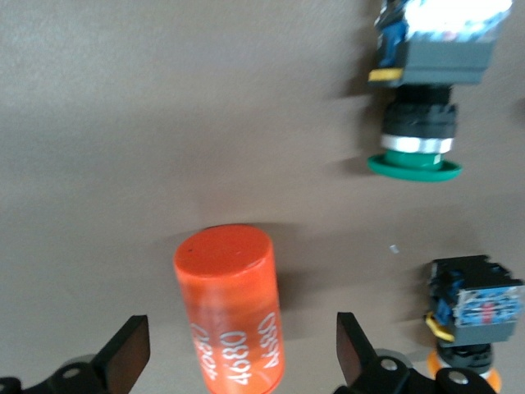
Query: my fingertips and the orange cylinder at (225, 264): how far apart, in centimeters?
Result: 4.4 cm
